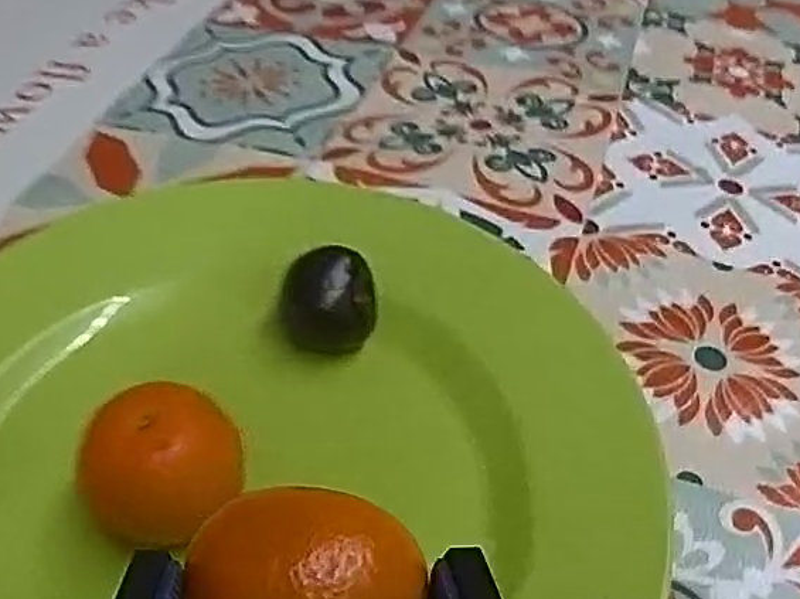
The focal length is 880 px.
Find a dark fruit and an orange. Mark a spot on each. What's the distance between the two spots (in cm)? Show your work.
Dark fruit: pixel (329, 299), depth ≈ 23.3 cm
Orange: pixel (306, 586), depth ≈ 11.5 cm
Offset in the image plane ≈ 4.4 cm
Depth offset = 23.3 - 11.5 = 11.8 cm
Distance = sqrt(offset in the image plane^2 + depth offset^2) = sqrt(4.4^2 + 11.8^2) = 12.6 cm
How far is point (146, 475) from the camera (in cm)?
19.1
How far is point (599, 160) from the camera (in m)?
0.31
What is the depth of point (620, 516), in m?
0.19
